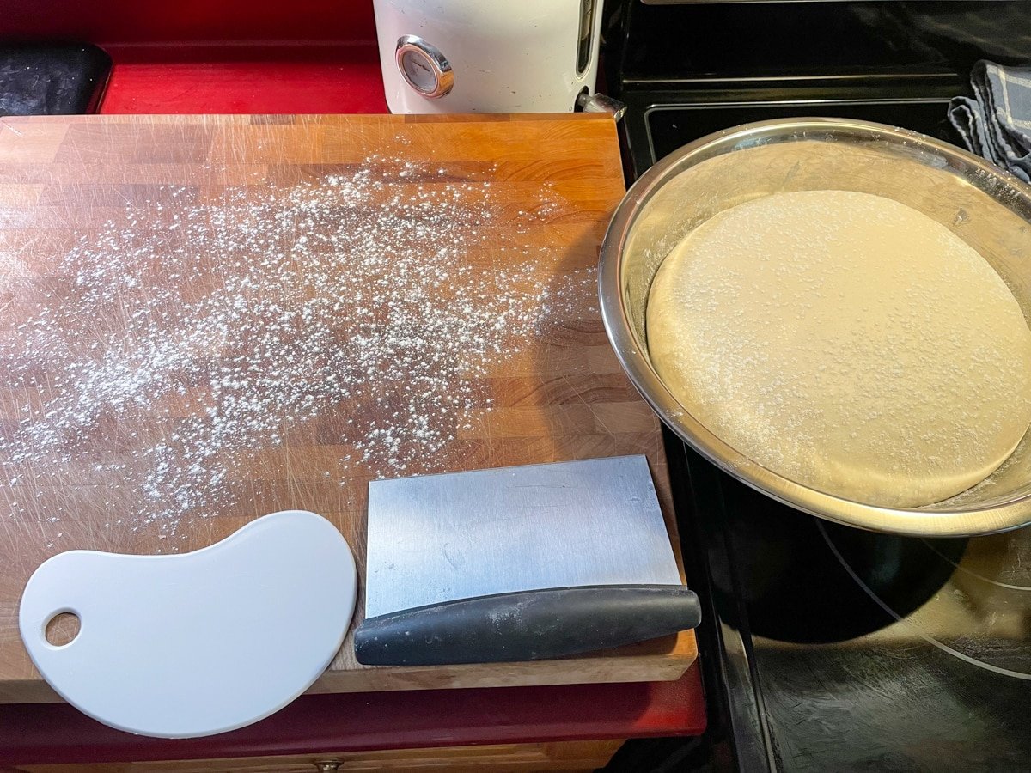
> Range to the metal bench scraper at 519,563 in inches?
18.2 in
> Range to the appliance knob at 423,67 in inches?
23.8 in
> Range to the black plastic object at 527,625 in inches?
16.9 in
